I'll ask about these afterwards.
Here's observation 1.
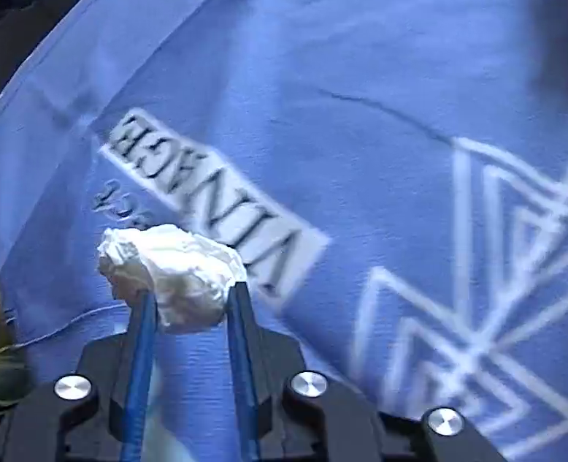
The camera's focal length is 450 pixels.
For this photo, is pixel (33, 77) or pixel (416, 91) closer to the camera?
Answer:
In this photo, of pixel (33, 77) and pixel (416, 91), the one closer to the camera is pixel (416, 91).
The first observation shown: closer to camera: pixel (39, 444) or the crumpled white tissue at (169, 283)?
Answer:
Weighing pixel (39, 444) against the crumpled white tissue at (169, 283) for camera distance, the nearer is pixel (39, 444).
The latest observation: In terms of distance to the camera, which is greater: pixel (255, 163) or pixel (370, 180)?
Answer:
Of pixel (255, 163) and pixel (370, 180), the one with the larger depth is pixel (255, 163).
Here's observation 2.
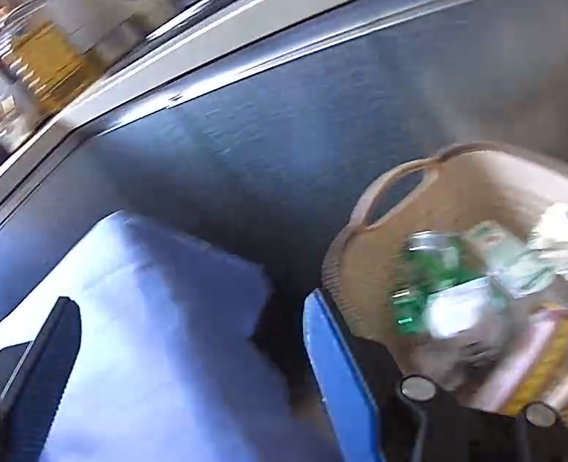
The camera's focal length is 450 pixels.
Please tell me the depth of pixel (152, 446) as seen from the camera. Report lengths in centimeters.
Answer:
Pixel (152, 446) has a depth from the camera of 22.6 centimetres.
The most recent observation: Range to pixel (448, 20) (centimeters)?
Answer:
From where the picture was taken, pixel (448, 20) is about 39.0 centimetres away.
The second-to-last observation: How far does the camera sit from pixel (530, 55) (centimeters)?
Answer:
The photo places pixel (530, 55) at a depth of 17.5 centimetres.
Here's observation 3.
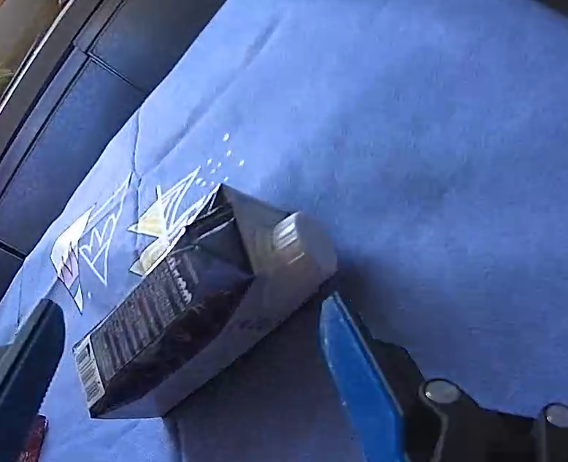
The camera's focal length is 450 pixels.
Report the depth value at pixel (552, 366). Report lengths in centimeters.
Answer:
Seen from the camera, pixel (552, 366) lies at a depth of 11.8 centimetres.
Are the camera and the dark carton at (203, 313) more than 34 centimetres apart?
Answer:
no
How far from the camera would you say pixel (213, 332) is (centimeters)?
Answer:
Looking through the camera, pixel (213, 332) is about 16.6 centimetres away.
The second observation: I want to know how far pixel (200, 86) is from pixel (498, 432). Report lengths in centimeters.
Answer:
Pixel (498, 432) lies at a distance from pixel (200, 86) of about 63.8 centimetres.
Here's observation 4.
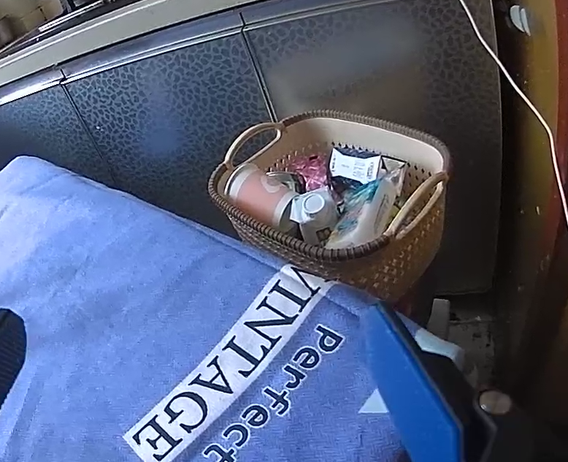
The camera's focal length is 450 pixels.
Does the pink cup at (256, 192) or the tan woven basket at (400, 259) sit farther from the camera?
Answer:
Of the pink cup at (256, 192) and the tan woven basket at (400, 259), the more remote from the camera is the pink cup.
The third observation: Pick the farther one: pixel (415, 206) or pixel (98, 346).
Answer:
Between pixel (415, 206) and pixel (98, 346), the greater distance from the camera belongs to pixel (98, 346).
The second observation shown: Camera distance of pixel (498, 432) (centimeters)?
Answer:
Seen from the camera, pixel (498, 432) lies at a depth of 7.7 centimetres.
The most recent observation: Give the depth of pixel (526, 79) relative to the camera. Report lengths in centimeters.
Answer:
The scene depth at pixel (526, 79) is 53.2 centimetres.
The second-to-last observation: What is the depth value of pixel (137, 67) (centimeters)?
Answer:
The scene depth at pixel (137, 67) is 76.0 centimetres.
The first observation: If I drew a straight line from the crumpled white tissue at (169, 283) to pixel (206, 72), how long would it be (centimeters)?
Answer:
The estimated distance from pixel (206, 72) to the crumpled white tissue at (169, 283) is 17.7 centimetres.
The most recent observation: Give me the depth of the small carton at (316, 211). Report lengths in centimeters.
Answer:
Seen from the camera, the small carton at (316, 211) lies at a depth of 51.7 centimetres.
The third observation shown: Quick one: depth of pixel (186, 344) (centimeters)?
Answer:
Pixel (186, 344) appears at a camera distance of 16.9 centimetres.
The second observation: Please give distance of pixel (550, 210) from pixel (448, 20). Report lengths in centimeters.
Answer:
A string stretched from pixel (550, 210) to pixel (448, 20) would measure 20.5 centimetres.
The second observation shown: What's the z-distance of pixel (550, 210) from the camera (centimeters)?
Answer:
The depth of pixel (550, 210) is 36.9 centimetres.
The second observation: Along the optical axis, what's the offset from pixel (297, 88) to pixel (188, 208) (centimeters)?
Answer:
Seen from the camera, pixel (188, 208) lies further off than pixel (297, 88) by about 40.0 centimetres.
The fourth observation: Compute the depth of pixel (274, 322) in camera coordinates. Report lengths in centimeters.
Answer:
The estimated depth of pixel (274, 322) from the camera is 28.0 centimetres.
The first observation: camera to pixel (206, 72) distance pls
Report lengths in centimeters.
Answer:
Pixel (206, 72) sits 26.1 centimetres from the camera.
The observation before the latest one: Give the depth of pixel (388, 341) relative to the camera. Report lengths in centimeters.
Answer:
The camera is separated from pixel (388, 341) by 16.1 centimetres.
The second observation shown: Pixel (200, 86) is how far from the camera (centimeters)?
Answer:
The photo places pixel (200, 86) at a depth of 63.7 centimetres.
